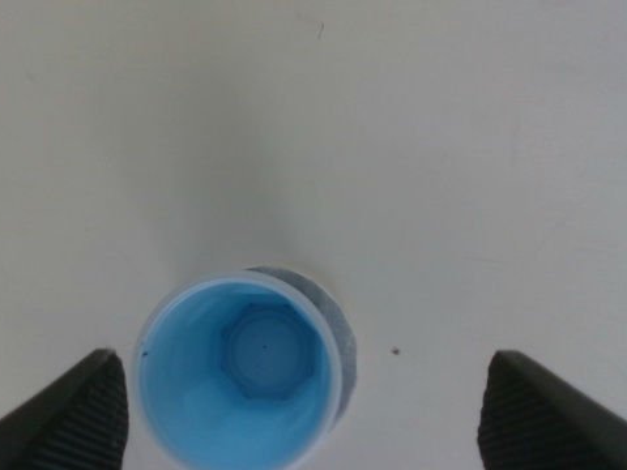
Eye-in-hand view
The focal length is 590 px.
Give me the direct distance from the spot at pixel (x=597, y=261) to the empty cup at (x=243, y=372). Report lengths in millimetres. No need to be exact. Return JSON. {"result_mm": 171}
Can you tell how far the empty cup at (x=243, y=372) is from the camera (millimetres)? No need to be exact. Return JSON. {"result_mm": 276}
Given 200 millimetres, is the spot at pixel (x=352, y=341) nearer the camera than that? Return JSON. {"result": false}
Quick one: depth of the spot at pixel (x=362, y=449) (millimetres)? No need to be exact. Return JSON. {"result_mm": 282}
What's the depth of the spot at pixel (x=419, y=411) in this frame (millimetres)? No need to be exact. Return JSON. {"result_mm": 281}
